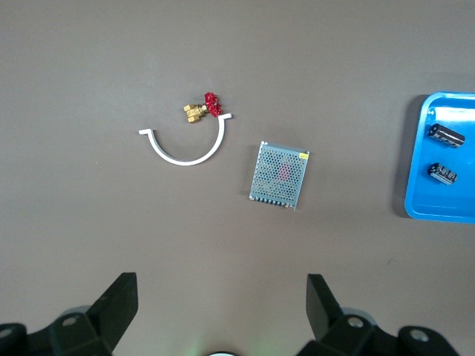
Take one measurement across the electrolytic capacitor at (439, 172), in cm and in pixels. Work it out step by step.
Real span ≈ 6.0 cm
Edge pixels: (429, 166), (454, 181)
Apparent span = √((454 - 429)² + (181 - 166)²) = 29 px
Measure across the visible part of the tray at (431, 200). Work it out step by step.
Real span ≈ 26.5 cm
Edge pixels: (439, 92), (439, 220)
Apparent span = 220 - 92 = 128 px
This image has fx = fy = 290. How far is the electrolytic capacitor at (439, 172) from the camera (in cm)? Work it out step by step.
Depth = focal length · real span / apparent span = 290 · 6.0 / 29 = 60.0 cm
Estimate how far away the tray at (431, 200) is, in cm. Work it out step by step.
Depth = focal length · real span / apparent span = 290 · 26.5 / 128 = 60.0 cm
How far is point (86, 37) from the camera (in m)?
0.600
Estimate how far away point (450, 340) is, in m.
0.686
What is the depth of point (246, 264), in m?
0.672
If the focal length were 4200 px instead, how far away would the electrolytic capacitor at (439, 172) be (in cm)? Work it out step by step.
Depth = focal length · real span / apparent span = 4200 · 6.0 / 29 = 869.0 cm
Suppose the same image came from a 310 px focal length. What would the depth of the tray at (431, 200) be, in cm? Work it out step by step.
Depth = focal length · real span / apparent span = 310 · 26.5 / 128 = 64.2 cm
